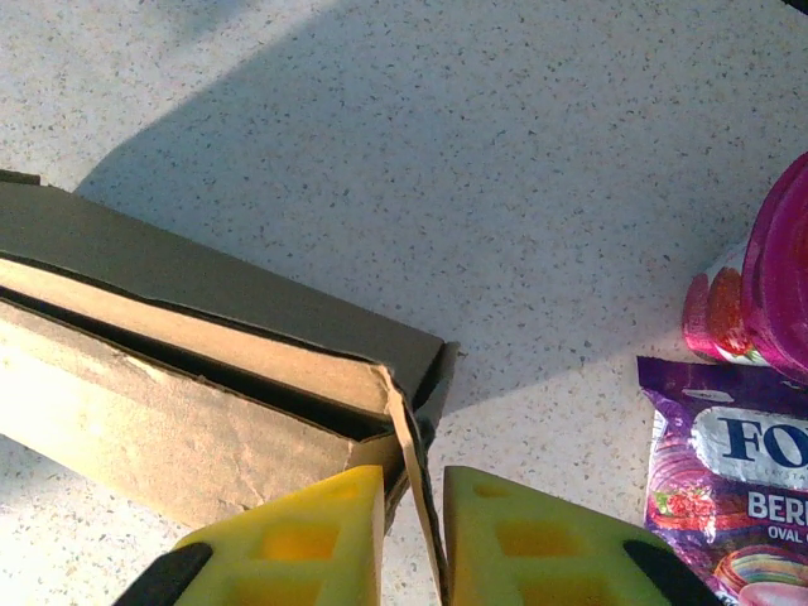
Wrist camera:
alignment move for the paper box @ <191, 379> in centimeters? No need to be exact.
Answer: left 5 cm, up 1 cm
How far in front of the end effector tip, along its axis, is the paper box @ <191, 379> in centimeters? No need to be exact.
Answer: 2 cm
